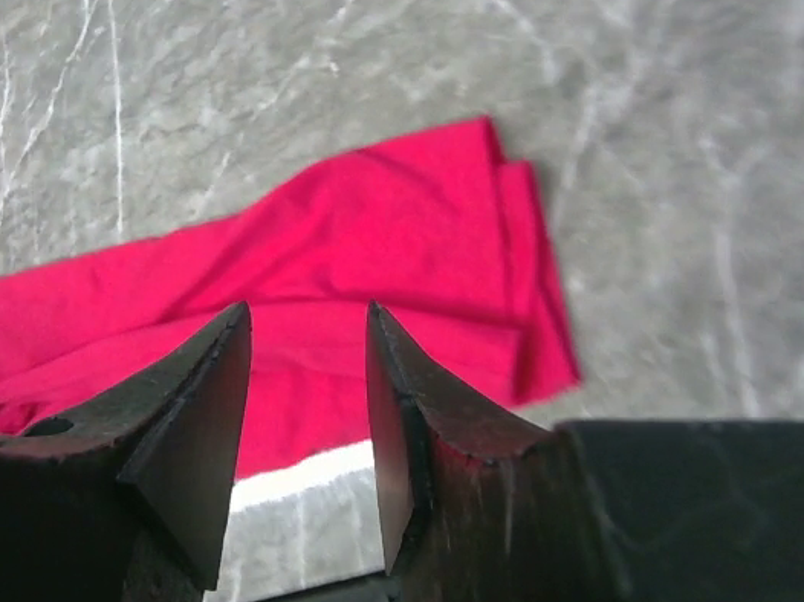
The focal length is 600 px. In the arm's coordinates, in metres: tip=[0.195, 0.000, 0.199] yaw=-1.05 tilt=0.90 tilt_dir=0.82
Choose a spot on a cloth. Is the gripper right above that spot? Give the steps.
Cloth: pixel (422, 223)
Spot straight below the gripper: (441, 267)
Gap right in the image ≈ -0.011 m
Gap up in the image ≈ 0.023 m
Image right, in the arm's axes = (cos(yaw), sin(yaw)) = (cos(-1.05), sin(-1.05)) = (0.498, -0.867)
Image up, in the arm's axes = (-sin(yaw), cos(yaw)) = (0.867, 0.498)
Move = gap right * image right + gap up * image up = -0.011 * (0.498, -0.867) + 0.023 * (0.867, 0.498) = (0.014, 0.021) m
Goal = tip + move = (0.195, 0.000) + (0.014, 0.021) = (0.209, 0.021) m
Length of the move = sqrt(0.014^2 + 0.021^2) = 0.025 m
Lined up (within 0.02 m)? 0.025 >= 0.02, so no
